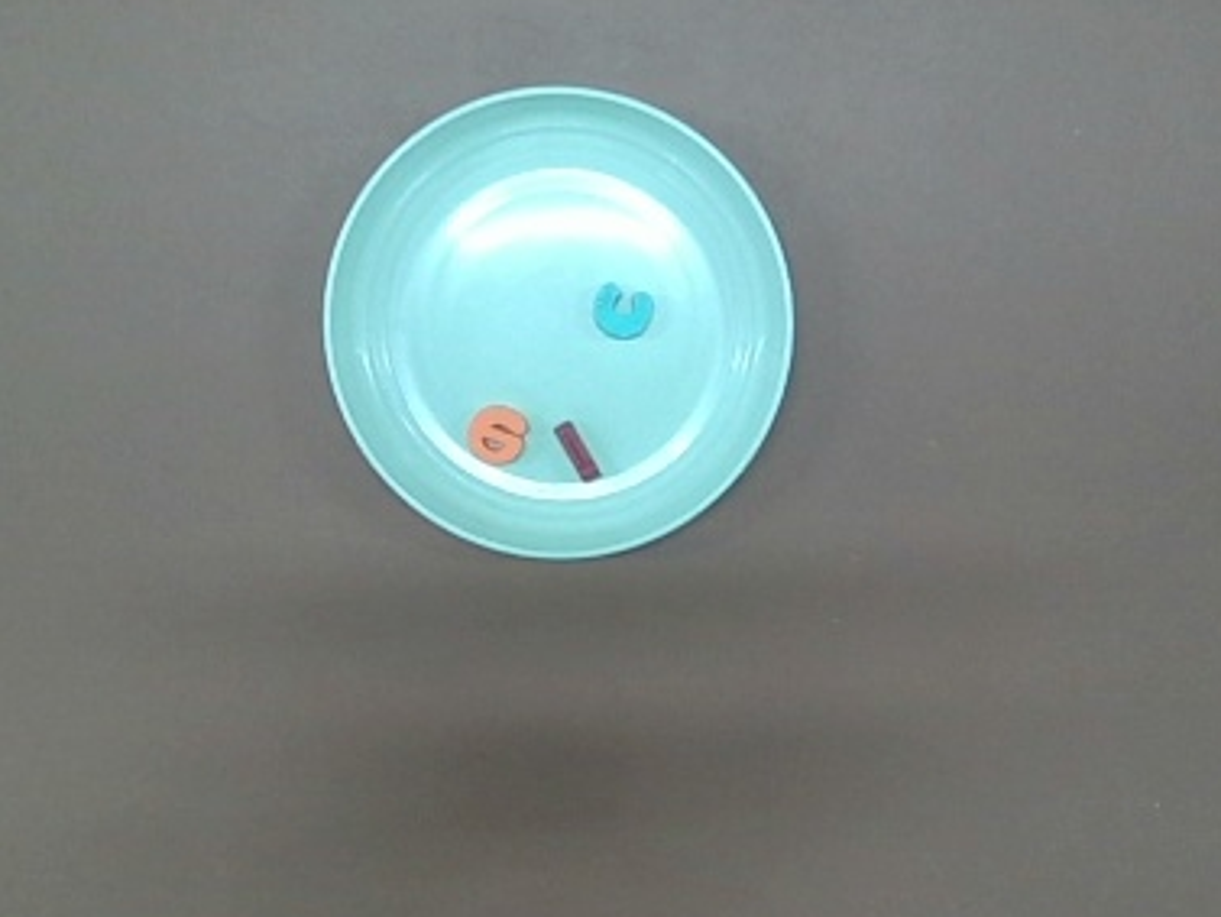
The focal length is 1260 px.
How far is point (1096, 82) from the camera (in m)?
0.539
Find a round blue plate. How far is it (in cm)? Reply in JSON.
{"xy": [510, 234], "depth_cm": 54.1}
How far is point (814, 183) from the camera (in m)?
0.544
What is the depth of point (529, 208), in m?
0.539
